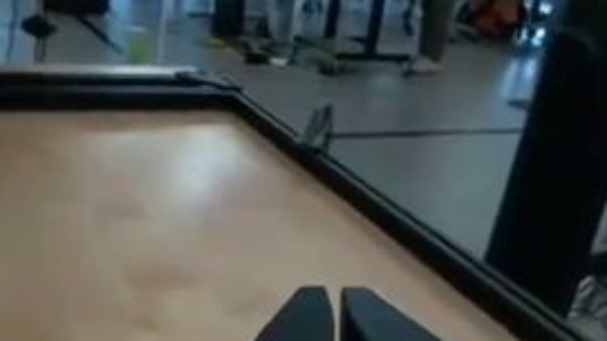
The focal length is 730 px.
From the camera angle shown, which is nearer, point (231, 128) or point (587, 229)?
point (231, 128)

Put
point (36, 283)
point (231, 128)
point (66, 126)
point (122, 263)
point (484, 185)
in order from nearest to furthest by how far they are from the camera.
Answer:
point (36, 283) < point (122, 263) < point (66, 126) < point (231, 128) < point (484, 185)

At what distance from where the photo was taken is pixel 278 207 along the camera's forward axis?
0.58 metres

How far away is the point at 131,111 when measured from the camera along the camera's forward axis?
75.4 centimetres

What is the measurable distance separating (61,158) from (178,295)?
0.752ft

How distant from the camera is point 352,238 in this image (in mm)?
547

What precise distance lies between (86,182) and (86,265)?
0.434 ft

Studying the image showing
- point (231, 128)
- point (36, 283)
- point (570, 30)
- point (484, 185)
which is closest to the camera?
point (36, 283)

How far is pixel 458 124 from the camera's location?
12.999ft

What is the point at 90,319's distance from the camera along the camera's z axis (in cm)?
39.4

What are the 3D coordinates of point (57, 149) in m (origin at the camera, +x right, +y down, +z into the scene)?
(-0.215, -0.018, 0.621)

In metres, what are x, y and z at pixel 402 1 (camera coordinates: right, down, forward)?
(0.732, -1.269, 5.541)

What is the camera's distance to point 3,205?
0.51m

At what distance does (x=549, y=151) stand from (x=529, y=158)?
0.112ft

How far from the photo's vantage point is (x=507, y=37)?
606.4 centimetres

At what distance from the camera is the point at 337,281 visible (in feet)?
1.58

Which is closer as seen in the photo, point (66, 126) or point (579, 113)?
point (66, 126)

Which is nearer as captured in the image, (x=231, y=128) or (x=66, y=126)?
(x=66, y=126)

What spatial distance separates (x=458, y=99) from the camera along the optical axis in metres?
4.50

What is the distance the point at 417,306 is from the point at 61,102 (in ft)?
1.44

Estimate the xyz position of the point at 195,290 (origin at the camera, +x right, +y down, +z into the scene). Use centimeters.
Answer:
(-6.6, 7.4, 44.1)

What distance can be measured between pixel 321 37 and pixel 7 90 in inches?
174.22

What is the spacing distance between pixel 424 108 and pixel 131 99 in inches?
138.45
